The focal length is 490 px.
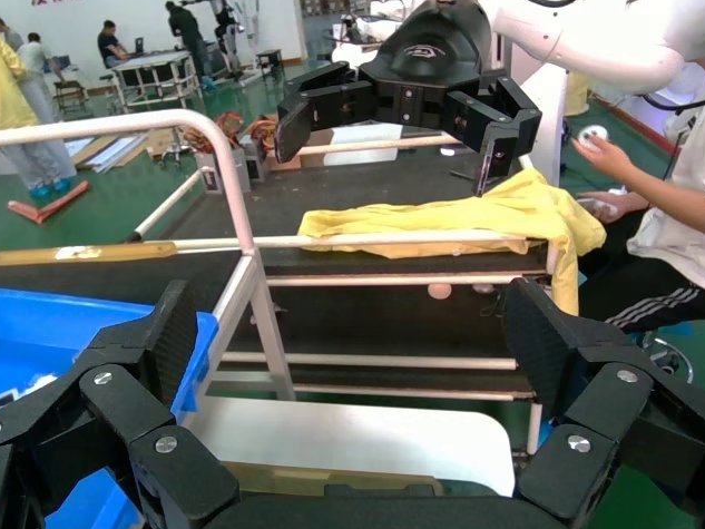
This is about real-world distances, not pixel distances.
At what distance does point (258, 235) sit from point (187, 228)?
0.913ft

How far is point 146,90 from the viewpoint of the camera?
585.4 cm

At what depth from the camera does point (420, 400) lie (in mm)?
1466

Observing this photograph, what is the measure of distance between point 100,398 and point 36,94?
5.099 meters

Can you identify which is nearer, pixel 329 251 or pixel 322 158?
pixel 329 251

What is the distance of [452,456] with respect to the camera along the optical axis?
0.708 metres

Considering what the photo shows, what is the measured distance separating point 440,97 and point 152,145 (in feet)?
20.361

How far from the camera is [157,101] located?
19.258 ft

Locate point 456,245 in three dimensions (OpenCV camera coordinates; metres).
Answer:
(0.238, -0.043, 1.147)

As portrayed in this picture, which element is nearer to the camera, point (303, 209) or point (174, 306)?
point (174, 306)

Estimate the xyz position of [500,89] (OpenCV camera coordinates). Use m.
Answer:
(0.089, -0.106, 0.300)

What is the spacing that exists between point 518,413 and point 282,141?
58.34 inches

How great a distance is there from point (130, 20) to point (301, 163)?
559.1cm

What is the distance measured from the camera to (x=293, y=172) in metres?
1.815

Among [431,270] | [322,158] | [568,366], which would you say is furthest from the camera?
[322,158]

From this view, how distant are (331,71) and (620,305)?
141.3 centimetres

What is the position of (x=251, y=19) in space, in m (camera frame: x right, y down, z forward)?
(-1.346, -3.241, 6.340)

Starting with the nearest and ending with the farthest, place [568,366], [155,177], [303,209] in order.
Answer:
1. [568,366]
2. [303,209]
3. [155,177]

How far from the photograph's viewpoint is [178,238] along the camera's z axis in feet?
4.728

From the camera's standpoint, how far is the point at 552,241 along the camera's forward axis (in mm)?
1064

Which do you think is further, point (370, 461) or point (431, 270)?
point (431, 270)

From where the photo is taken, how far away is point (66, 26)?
5942 millimetres

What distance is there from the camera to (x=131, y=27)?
6.026 metres
